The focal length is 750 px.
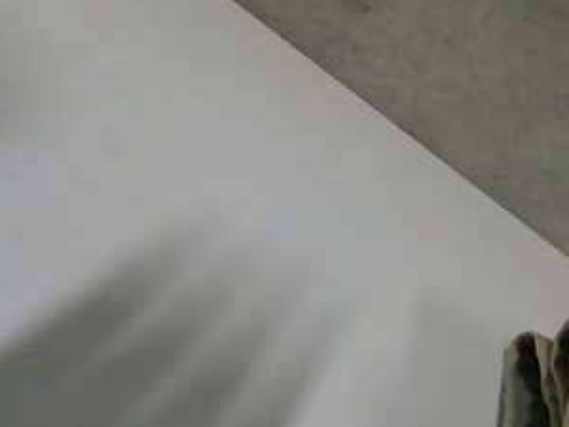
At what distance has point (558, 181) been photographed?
0.640m

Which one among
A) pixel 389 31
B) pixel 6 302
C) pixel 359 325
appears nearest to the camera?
pixel 6 302

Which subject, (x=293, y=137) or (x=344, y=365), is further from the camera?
(x=293, y=137)

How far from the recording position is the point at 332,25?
647mm

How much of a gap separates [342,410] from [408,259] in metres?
0.148

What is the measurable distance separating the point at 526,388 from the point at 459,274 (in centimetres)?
10.8

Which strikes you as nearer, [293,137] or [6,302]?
[6,302]

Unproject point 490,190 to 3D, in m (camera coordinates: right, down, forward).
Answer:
(0.179, -0.020, 0.658)

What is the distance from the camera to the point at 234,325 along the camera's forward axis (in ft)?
1.100

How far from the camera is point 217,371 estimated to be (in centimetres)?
31.1

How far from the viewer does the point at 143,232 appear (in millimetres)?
343

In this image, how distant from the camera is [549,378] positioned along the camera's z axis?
377 mm

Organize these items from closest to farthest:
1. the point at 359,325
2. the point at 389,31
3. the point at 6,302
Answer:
1. the point at 6,302
2. the point at 359,325
3. the point at 389,31

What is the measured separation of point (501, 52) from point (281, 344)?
0.379 metres

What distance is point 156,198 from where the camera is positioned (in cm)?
36.6

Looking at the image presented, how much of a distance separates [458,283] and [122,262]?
0.238 m

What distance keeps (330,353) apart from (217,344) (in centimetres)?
6.4

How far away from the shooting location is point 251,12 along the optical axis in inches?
26.13

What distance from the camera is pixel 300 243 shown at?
409 millimetres

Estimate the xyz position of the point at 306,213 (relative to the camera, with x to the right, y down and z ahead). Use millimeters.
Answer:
(12, 0, 434)

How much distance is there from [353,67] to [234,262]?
338 millimetres

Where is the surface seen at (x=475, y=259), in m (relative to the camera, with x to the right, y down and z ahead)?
(0.130, 0.031, 0.516)
